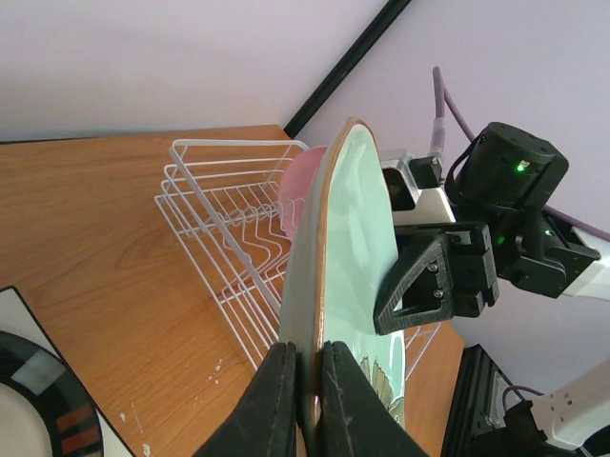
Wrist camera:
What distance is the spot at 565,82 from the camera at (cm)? 70.6 cm
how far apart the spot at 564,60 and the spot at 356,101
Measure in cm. 42.2 cm
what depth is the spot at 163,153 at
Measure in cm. 60.9 cm
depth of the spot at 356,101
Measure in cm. 91.5 cm
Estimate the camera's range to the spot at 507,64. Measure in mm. 746 mm
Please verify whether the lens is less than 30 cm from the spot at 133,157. nope
